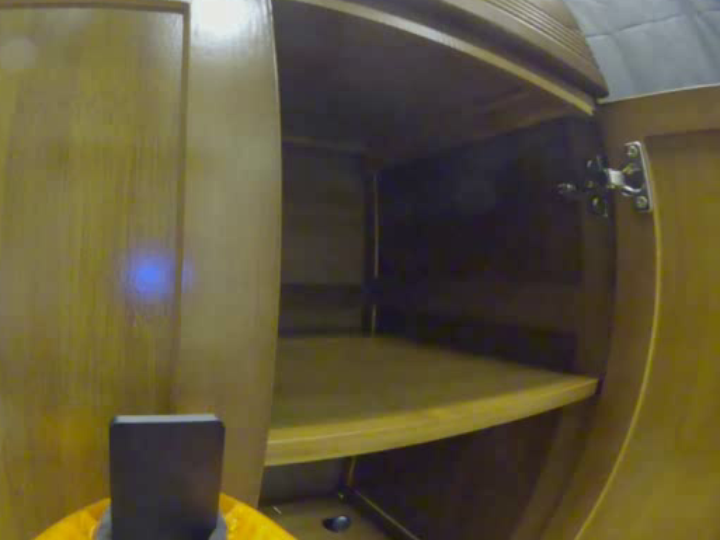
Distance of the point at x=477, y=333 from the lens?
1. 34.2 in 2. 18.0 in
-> 2
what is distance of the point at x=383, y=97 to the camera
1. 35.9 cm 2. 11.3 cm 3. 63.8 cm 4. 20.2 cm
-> 1
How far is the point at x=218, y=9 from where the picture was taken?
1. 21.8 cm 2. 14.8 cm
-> 2
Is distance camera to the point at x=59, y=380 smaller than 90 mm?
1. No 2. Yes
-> 1
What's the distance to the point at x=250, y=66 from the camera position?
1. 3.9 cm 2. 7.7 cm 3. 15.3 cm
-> 3
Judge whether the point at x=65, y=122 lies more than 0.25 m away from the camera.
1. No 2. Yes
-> 1
